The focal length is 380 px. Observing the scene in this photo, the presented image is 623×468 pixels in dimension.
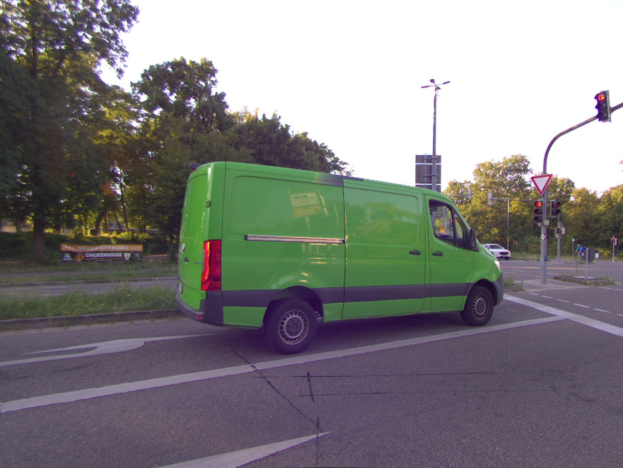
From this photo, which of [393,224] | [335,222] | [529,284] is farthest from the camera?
[529,284]

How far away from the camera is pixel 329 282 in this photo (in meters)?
5.20

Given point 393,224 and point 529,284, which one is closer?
point 393,224

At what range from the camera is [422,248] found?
605 centimetres

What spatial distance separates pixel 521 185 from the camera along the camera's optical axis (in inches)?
3052

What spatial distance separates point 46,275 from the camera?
50.0 ft

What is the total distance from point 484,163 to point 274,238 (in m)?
80.4

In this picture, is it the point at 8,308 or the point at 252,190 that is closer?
the point at 252,190

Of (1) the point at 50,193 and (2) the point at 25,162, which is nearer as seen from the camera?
(2) the point at 25,162

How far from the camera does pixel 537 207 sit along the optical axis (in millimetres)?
74225

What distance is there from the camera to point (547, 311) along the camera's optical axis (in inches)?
304

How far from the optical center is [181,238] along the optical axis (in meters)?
5.09

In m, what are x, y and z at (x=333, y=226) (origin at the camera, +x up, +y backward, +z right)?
(0.10, -5.26, 0.30)

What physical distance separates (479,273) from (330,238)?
312 cm

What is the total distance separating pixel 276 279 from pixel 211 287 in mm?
781

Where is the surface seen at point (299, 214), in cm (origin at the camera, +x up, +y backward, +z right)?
(25, -505, -16)

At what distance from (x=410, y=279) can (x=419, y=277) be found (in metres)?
0.15

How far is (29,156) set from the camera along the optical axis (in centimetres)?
1969

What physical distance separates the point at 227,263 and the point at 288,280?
0.80m

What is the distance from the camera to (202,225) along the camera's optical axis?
4534 millimetres

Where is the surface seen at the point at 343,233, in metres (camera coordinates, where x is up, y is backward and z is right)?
(0.01, -5.36, 0.46)

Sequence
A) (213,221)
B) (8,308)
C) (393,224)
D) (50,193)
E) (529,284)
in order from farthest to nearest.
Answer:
(50,193) > (529,284) > (8,308) > (393,224) > (213,221)

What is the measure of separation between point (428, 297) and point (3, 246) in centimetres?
3437
